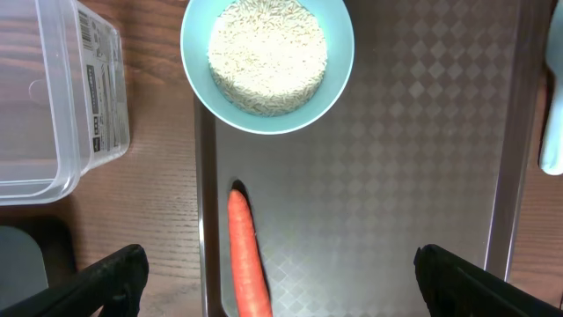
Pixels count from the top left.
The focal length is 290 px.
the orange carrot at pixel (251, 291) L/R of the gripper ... Left
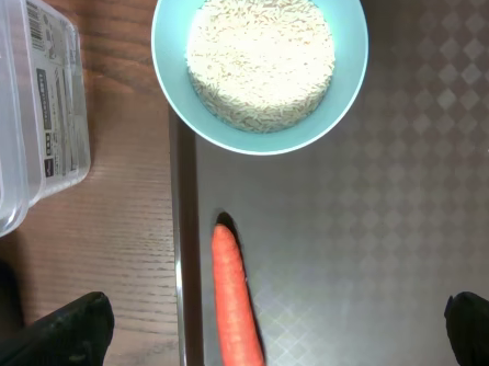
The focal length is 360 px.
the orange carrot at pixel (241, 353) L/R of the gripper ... Left
